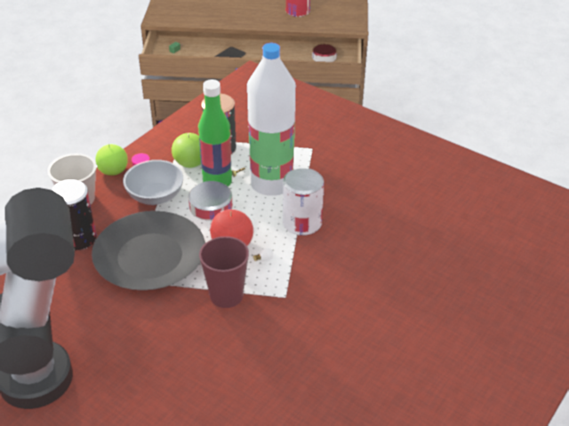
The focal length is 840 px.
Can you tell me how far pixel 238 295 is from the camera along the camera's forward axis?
4.708 ft

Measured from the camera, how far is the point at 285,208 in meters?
1.555

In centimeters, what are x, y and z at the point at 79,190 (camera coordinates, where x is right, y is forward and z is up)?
(-36.4, 148.9, 4.0)

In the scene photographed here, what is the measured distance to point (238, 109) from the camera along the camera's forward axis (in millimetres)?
1888

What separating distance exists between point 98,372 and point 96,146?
2019 millimetres

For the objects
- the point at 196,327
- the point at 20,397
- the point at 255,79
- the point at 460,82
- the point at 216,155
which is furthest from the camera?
the point at 460,82

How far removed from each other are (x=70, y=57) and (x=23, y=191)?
8.995 feet

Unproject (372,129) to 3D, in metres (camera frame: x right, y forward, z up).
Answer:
(0.192, 1.837, 0.184)

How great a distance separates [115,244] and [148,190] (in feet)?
0.543

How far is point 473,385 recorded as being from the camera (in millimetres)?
1329

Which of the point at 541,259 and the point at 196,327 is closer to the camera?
the point at 196,327

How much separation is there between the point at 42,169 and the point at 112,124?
359mm

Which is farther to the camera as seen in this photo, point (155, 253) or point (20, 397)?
point (155, 253)

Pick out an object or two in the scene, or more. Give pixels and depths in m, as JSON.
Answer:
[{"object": "can", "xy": [210, 200], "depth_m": 1.603}, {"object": "bottle", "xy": [271, 123], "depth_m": 1.549}]

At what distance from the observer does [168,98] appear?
294.0 cm

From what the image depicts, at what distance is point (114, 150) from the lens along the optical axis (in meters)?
1.679

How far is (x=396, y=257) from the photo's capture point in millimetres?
1541

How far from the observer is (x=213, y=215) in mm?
1598
